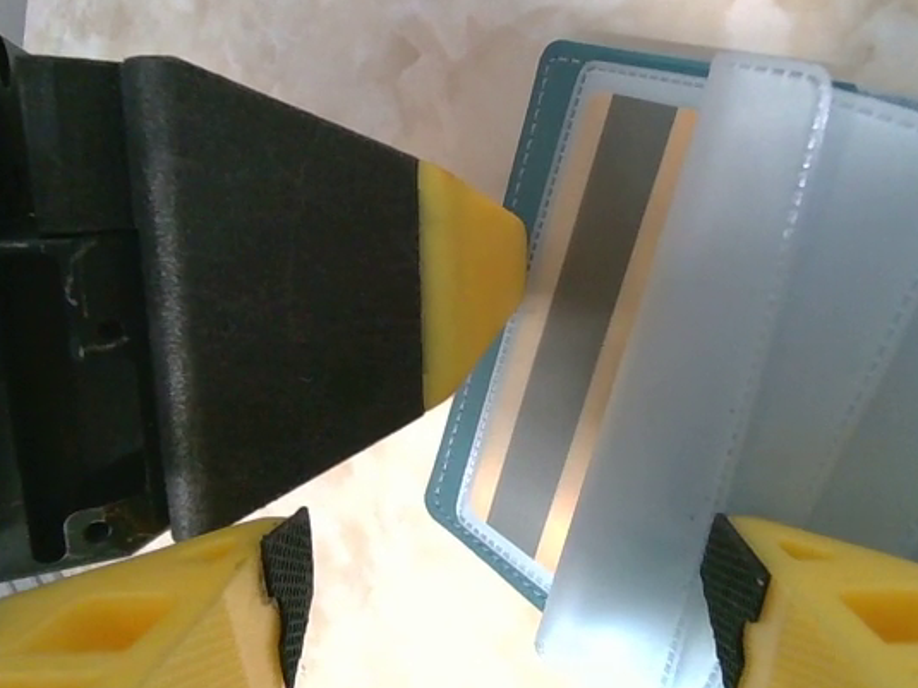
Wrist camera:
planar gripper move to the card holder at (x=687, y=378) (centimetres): right by 2.5 and up by 2.1
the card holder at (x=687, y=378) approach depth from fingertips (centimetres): 1.1
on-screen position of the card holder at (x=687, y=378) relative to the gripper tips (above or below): above
